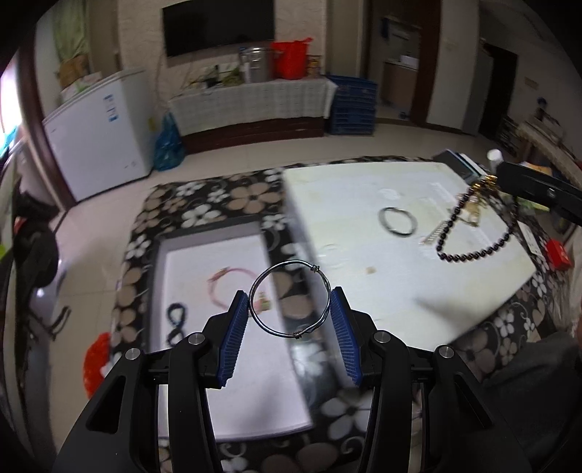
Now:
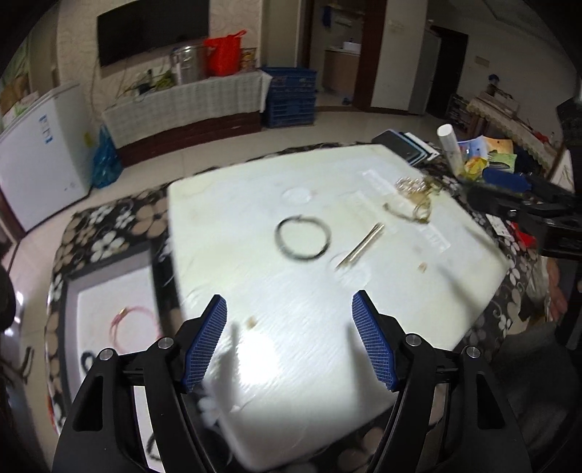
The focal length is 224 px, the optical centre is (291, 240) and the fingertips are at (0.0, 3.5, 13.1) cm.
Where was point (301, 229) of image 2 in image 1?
[397, 216]
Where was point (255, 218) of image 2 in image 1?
[361, 204]
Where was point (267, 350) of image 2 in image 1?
[384, 287]
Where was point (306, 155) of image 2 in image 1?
[391, 166]
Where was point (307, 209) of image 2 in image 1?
[397, 204]
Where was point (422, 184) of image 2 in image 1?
[475, 198]
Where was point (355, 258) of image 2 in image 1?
[430, 241]
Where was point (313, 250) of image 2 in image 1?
[406, 230]
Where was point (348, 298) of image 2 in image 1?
[428, 264]
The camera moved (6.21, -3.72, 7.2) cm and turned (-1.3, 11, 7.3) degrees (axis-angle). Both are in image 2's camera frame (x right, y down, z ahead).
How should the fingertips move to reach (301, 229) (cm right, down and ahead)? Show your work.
Same point in image 1: (397, 216)
Lens distortion: too large to triangulate
Depth ~ 19.4 cm
Right of the camera = (x - centre x) * depth / focal length = (301 - 291) * 19.4 / 224 = 0.9 cm
Down from the camera = (y - centre y) * depth / focal length = (229 - 240) * 19.4 / 224 = -1.0 cm
Offset = (right, down, depth) - fingertips = (0.9, -1.0, 19.4) - (0.0, 3.5, 13.1) = (0.9, -4.5, 6.3) cm
Would the fingertips close on that exact spot? no
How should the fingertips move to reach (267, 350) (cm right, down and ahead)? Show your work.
Same point in image 1: (384, 287)
Lens distortion: too large to triangulate
Depth ~ 12.6 cm
Right of the camera ~ -1.5 cm
Down from the camera ~ 6.8 cm
Offset = (right, down, depth) - fingertips = (-1.5, 6.8, 12.6) - (0.0, 3.5, 13.1) = (-1.5, 3.3, -0.5) cm
Would the fingertips close on that exact spot? no
